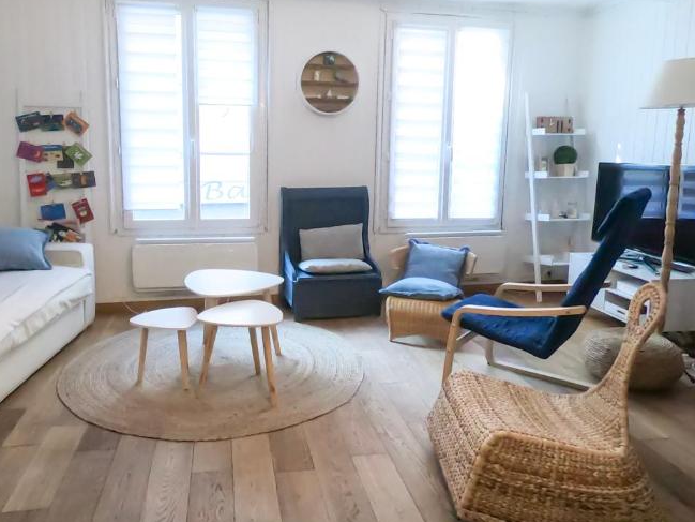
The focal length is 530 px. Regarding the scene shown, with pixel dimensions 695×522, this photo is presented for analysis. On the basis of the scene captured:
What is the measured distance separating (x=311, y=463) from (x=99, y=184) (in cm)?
273

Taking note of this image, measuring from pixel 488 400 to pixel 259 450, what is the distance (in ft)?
3.19

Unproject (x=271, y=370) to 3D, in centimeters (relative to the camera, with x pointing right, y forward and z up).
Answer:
(-39, 267, -54)

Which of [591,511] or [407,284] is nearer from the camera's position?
[591,511]

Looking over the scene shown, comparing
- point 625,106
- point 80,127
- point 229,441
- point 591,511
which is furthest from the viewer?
point 625,106

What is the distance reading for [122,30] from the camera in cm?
367

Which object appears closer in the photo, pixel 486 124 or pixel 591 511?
pixel 591 511

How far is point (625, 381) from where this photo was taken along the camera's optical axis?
2.01 m

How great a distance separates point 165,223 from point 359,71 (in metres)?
1.97

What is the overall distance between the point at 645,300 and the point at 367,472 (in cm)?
126

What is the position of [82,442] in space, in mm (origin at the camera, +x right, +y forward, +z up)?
(-1155, 2265, -785)

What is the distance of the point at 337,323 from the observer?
12.9 feet

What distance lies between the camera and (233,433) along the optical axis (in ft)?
7.85

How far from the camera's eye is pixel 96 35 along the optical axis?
362 centimetres

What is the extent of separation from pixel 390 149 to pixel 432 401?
231 cm

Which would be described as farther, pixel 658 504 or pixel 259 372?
pixel 259 372

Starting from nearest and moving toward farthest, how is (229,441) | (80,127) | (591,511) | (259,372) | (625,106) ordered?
(591,511) → (229,441) → (259,372) → (80,127) → (625,106)

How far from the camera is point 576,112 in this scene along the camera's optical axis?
4841mm

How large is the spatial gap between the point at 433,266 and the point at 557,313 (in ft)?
5.02

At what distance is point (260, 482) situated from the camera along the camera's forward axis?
82.5 inches

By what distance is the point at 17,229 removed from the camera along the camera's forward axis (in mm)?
3302

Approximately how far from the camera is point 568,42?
4706mm

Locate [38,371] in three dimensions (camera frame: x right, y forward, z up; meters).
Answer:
(-1.75, 2.88, -0.62)
